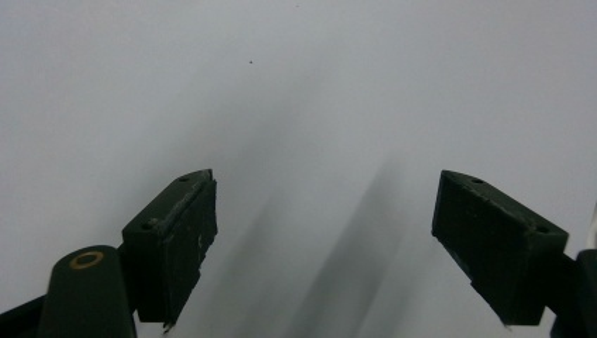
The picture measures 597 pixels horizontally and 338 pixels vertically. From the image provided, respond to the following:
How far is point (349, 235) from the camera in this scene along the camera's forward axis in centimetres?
12.9

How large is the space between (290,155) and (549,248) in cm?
9.9

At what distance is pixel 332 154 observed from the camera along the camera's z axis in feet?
0.47

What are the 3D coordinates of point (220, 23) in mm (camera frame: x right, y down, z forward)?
(-43, -80, 167)

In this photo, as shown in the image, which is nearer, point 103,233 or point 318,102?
point 103,233

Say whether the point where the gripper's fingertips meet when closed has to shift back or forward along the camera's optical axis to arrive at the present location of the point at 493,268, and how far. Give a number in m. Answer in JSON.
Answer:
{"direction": "back", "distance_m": 0.040}

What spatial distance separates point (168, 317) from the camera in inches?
2.70

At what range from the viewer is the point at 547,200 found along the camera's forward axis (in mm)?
137

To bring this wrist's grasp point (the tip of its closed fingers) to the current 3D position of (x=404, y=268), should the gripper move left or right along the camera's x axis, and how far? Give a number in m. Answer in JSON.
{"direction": "right", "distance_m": 0.034}

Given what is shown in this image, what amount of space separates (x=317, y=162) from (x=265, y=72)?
0.06 m

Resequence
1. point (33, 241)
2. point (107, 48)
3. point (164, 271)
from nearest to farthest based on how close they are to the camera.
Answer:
point (164, 271) < point (33, 241) < point (107, 48)

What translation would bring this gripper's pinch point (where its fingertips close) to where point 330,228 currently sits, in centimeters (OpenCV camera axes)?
(0.4, 1.8, 1.7)

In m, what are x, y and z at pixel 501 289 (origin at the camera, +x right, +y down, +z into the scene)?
(0.048, 0.028, 0.072)

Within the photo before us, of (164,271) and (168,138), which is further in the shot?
(168,138)

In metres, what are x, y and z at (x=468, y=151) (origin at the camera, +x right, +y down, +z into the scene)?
(0.081, -0.009, 0.145)

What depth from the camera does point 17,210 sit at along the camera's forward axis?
0.425 ft

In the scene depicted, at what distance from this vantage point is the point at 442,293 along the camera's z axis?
0.12 m

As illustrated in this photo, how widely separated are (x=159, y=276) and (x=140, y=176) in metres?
0.08

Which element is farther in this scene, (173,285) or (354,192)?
(354,192)

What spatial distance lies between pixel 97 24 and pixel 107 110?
5.5 cm

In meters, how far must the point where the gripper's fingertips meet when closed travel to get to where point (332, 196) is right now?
0.02

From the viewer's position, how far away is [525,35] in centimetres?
17.1

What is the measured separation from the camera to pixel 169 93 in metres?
0.15

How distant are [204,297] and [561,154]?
175 millimetres

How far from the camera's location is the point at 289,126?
14.7cm

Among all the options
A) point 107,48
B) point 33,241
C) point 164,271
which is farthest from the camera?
point 107,48

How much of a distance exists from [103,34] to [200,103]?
0.229 feet
